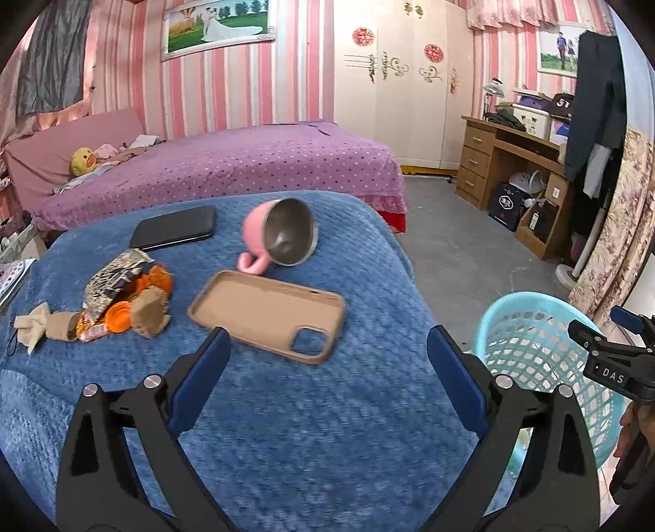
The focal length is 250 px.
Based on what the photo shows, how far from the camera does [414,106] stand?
203.6cm

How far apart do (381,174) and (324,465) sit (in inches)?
39.68

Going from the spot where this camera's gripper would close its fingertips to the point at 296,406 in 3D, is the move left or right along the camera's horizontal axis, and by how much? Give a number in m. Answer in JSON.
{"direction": "left", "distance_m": 0.022}

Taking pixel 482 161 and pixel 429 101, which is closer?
pixel 482 161

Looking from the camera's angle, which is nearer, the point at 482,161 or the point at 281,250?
the point at 281,250

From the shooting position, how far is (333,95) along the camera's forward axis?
6.238 feet

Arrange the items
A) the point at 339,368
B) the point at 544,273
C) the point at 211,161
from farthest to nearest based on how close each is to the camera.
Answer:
the point at 544,273
the point at 211,161
the point at 339,368

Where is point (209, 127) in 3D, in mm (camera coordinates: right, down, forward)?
(-1321, -1497, 2336)

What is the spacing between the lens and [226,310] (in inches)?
9.17

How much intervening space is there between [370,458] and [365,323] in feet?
0.399

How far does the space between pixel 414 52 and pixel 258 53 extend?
5.296 feet

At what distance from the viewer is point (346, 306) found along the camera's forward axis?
0.235 metres

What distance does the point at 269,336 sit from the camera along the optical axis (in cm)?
21.0

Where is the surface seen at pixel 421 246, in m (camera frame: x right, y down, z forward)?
(0.500, -0.072, 1.285)

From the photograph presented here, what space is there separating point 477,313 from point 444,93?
228.5cm

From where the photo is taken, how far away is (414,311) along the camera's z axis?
234 mm

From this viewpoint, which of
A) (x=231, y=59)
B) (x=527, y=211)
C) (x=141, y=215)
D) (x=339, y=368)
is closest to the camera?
(x=339, y=368)

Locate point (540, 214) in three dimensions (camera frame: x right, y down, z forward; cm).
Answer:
(138.9, -29.9, 119.6)

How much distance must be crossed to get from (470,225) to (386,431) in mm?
1721

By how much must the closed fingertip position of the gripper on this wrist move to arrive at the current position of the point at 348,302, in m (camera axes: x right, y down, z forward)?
(0.021, 0.006, 0.112)

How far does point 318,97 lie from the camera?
2.389 m

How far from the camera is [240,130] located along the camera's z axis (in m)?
1.816

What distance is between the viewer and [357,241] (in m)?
0.329

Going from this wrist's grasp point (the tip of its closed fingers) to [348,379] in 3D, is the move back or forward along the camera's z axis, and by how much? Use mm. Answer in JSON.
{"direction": "forward", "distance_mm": 46}

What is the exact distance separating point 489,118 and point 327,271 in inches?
83.25

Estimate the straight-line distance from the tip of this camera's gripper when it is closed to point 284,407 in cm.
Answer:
8.1

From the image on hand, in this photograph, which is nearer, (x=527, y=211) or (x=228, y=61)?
(x=527, y=211)
